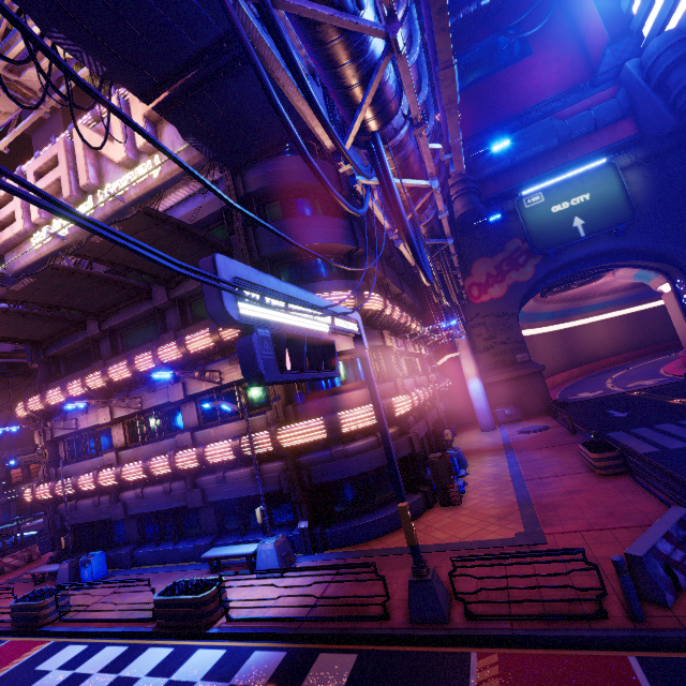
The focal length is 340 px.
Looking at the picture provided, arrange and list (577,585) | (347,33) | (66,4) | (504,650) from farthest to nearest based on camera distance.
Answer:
(66,4) → (577,585) → (504,650) → (347,33)

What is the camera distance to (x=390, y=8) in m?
5.29

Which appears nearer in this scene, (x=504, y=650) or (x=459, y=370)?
(x=504, y=650)

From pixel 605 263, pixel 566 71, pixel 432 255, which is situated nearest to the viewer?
pixel 432 255

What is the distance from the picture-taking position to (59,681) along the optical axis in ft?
30.0

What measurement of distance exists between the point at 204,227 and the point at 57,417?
1357cm

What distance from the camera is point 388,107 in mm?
7438

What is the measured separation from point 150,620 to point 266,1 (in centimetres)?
1527

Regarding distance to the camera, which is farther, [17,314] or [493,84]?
[493,84]

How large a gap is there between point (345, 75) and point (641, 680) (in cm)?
1129

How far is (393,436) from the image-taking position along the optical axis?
14.5 metres

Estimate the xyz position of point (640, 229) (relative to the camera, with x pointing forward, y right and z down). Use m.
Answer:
(27.25, 23.63, -8.98)

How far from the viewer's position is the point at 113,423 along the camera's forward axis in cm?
1769

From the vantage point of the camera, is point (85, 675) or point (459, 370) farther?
point (459, 370)

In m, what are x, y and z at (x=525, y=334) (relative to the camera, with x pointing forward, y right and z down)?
(48.16, 25.66, -1.13)

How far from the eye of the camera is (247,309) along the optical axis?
4539mm

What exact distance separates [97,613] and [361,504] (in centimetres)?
1012

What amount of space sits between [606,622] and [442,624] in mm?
3062

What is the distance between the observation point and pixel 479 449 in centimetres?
2188

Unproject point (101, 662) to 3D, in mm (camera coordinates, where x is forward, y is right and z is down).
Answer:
(9484, -6684, 8847)

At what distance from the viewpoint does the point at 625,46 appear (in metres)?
32.6

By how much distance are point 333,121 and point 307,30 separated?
3646 mm

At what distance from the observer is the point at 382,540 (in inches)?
481
